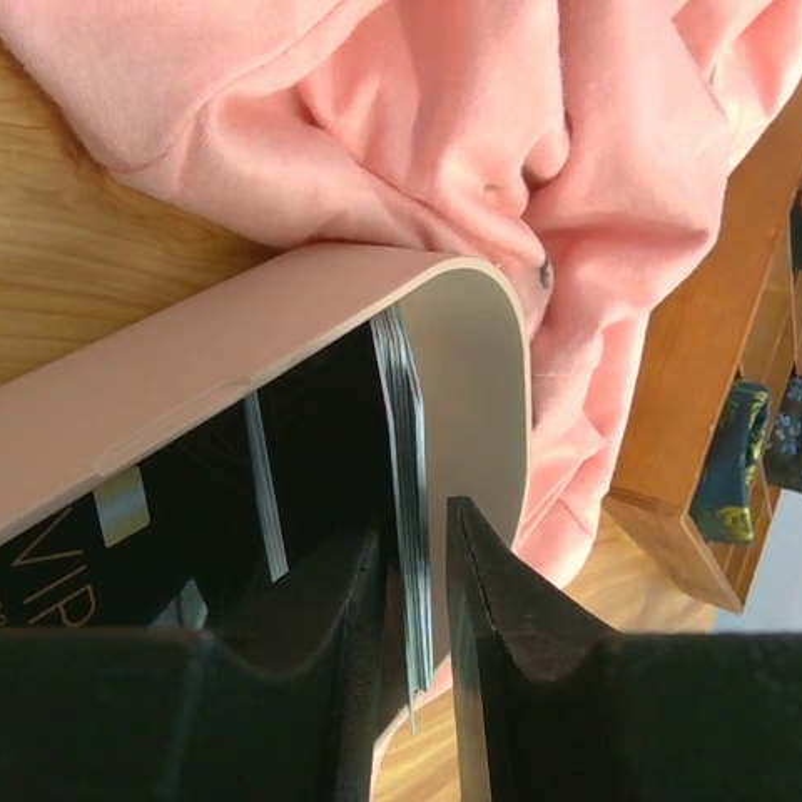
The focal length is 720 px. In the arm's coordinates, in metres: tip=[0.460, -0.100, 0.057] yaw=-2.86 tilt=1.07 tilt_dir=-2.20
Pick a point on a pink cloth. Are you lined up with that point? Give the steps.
Pink cloth: at (517, 132)
Spot straight below the gripper: (371, 482)
Offset right in the image ~ 0.032 m
Offset up in the image ~ 0.073 m
Image right, in the arm's axes = (cos(yaw), sin(yaw)) = (cos(-2.86), sin(-2.86)) = (-0.961, -0.278)
Image up, in the arm's axes = (-sin(yaw), cos(yaw)) = (0.278, -0.961)
Move = offset right * image right + offset up * image up = 0.032 * (-0.961, -0.278) + 0.073 * (0.278, -0.961) = (-0.010, -0.079) m
Goal = tip + move = (0.460, -0.100) + (-0.010, -0.079) = (0.450, -0.179) m
Distance to move = sqrt((-0.010)**2 + (-0.079)**2) = 0.080 m
Lined up (within 0.02 m)? 0.080 >= 0.02, so no
